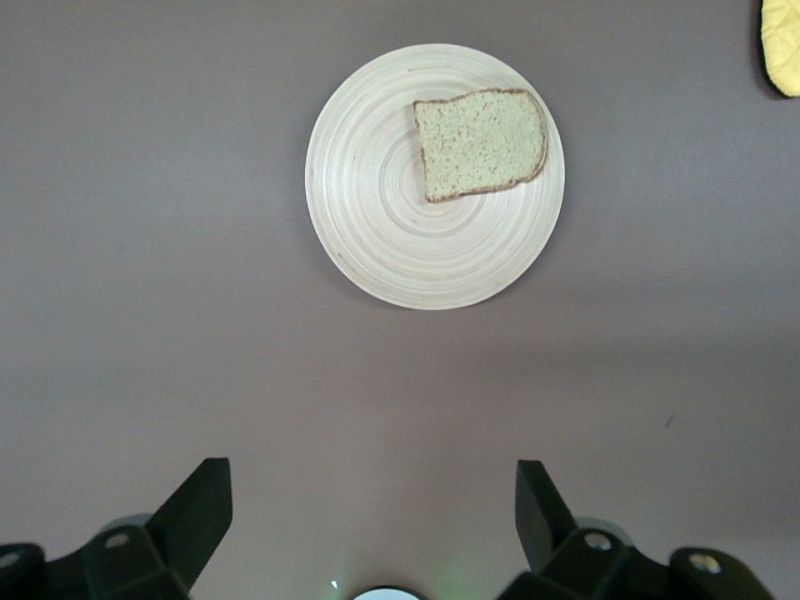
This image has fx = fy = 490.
Input: Before approaching the plate at <415, 253>, how far must I move horizontally and vertically to be lined up? Report lengths in cm.
Output: right 2.4 / up 8.8
Input: How deep is the plate at <415, 253> relative to the fingertips, in the gripper's pointing direction? Report lengths in cm. Just the number.
Output: 43.9
